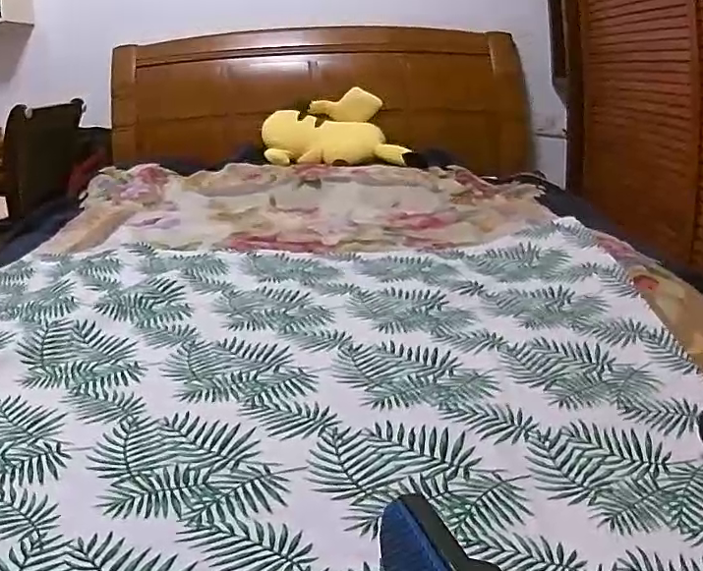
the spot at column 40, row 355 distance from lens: 69.0 cm
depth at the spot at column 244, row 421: 58.0 cm
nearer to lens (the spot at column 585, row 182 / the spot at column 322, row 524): The spot at column 322, row 524
